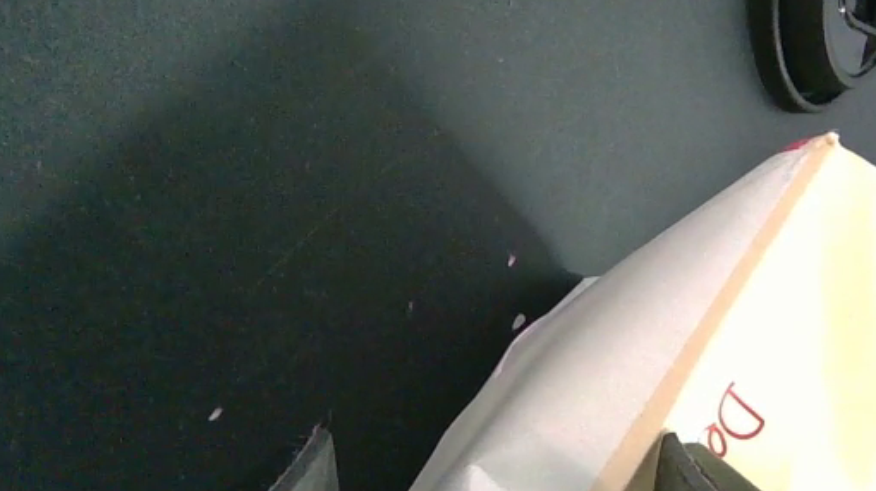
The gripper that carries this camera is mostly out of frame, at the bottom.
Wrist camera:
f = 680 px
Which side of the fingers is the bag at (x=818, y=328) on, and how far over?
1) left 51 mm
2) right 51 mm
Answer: 2) right 51 mm
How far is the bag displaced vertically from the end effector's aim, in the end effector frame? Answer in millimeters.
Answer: up 12 mm
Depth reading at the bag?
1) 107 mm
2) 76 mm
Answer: 1) 107 mm
